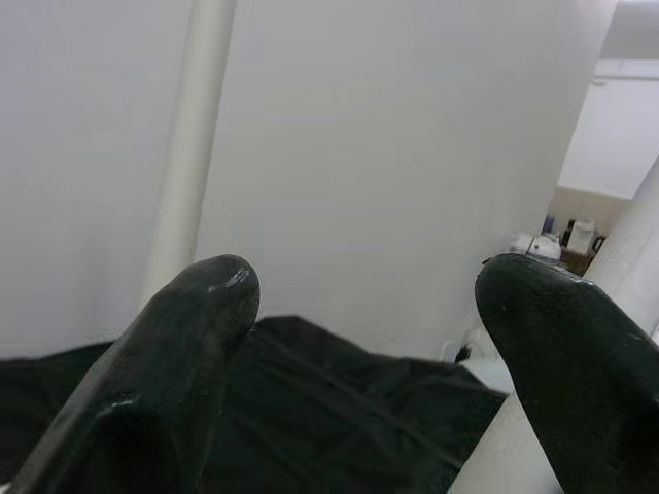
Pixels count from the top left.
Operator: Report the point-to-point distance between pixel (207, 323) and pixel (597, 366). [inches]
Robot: Going straight from pixel (207, 323) to pixel (597, 366) covers 2.4 inches.
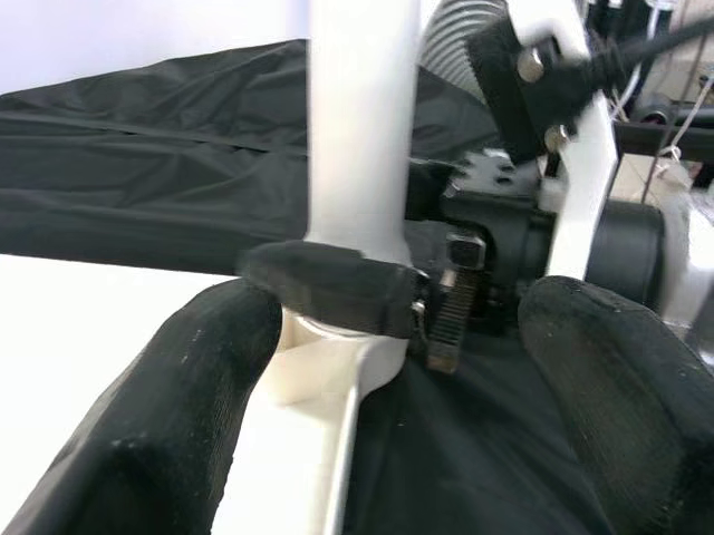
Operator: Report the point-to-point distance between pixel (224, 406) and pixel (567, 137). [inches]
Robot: Going straight from pixel (224, 406) to pixel (567, 137) covers 4.1 inches.
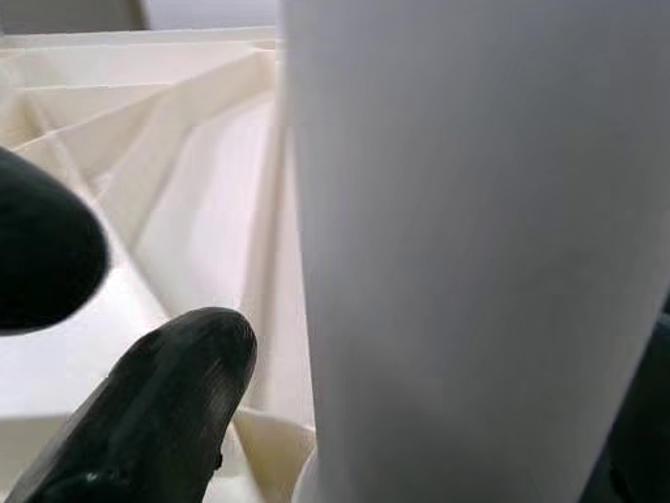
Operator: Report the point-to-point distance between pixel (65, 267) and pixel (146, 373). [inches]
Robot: Going straight from pixel (65, 267) to pixel (146, 373) covers 0.6 inches.
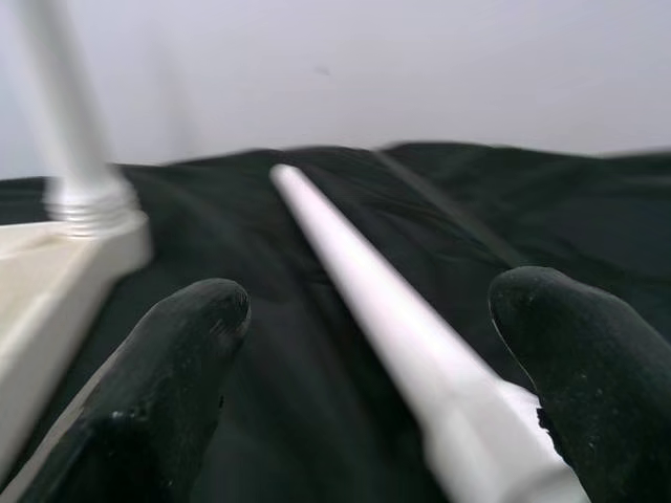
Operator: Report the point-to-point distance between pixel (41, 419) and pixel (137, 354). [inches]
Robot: Going straight from pixel (41, 419) to pixel (137, 354) covers 7.5 inches.
